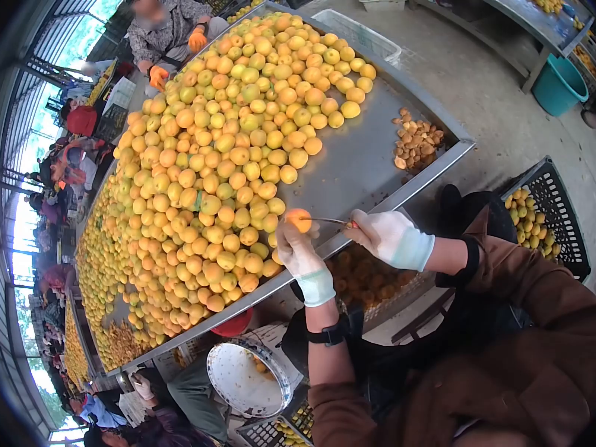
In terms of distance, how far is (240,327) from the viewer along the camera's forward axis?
883mm

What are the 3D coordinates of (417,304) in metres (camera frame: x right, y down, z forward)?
(0.440, 0.310, 0.736)

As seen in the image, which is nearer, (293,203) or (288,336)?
(288,336)

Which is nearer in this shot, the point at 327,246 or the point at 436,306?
the point at 327,246

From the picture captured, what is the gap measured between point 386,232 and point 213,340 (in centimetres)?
100.7

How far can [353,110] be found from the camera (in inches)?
18.55

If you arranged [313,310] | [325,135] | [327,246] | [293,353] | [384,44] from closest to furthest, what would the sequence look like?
1. [313,310]
2. [293,353]
3. [327,246]
4. [325,135]
5. [384,44]

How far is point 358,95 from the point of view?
46.3cm

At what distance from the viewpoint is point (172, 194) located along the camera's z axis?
0.475 meters

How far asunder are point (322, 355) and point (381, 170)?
38.6cm

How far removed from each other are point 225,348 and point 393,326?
63.0 centimetres

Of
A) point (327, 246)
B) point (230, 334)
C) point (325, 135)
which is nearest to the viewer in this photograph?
point (327, 246)

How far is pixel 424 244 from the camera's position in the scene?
0.969 ft

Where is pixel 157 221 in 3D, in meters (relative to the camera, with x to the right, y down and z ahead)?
(-0.352, -0.001, 0.497)

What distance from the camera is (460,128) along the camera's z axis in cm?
35.3

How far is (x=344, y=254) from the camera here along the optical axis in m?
0.750

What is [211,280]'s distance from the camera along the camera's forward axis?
465mm

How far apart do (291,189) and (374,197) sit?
19.4cm

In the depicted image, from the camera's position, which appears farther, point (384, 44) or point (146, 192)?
point (384, 44)

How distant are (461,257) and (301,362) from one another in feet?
1.082

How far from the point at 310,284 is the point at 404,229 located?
6.46 inches

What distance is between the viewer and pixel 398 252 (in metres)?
0.302

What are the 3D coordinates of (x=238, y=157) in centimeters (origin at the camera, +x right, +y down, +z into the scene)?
(-13.5, -14.8, 49.2)
